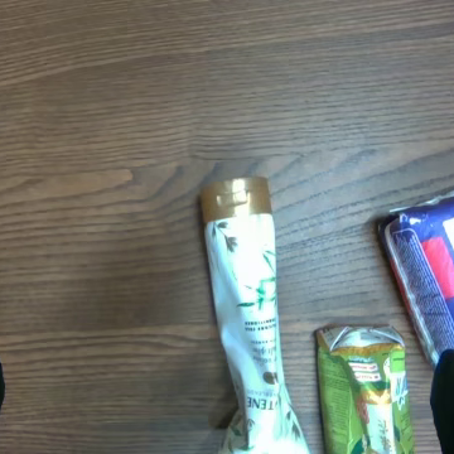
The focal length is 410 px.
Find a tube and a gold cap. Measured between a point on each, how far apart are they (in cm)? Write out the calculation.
Tube: pixel (265, 430), depth: about 24.8 cm
Gold cap: pixel (235, 197), depth: about 26.8 cm
Gap in the image plane: about 14.4 cm
Depth gap = 26.8 - 24.8 = 2.0 cm
Distance = sqrt(gap in the image plane^2 + depth gap^2) = sqrt(14.4^2 + 2.0^2) = 14.5 cm
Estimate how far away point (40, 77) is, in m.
0.332
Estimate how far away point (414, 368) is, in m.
0.294
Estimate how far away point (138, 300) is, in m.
0.315
